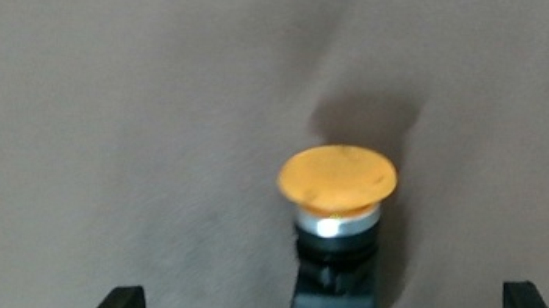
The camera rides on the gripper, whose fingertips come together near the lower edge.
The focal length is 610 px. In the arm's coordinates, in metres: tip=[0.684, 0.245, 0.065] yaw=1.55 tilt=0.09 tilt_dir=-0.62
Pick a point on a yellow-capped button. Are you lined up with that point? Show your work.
Yellow-capped button: at (333, 244)
Where the gripper would land: (335, 239)
Error right in the picture ≈ 0.000 m
Error up in the picture ≈ -0.002 m
Picture right, in the arm's axes = (cos(yaw), sin(yaw)) = (cos(1.55), sin(1.55)) = (0.021, 1.000)
Picture up, in the arm's axes = (-sin(yaw), cos(yaw)) = (-1.000, 0.021)
Move = error right × picture right + error up × picture up = 0.000 × (0.021, 1.000) + (-0.002) × (-1.000, 0.021) = (0.002, 0.000) m
New position = tip + move = (0.684, 0.245) + (0.002, 0.000) = (0.686, 0.245) m
Length of the move = √(0.002² + 0.000²) = 0.002 m
Lined up (within 0.02 m)? 0.002 < 0.02, so yes
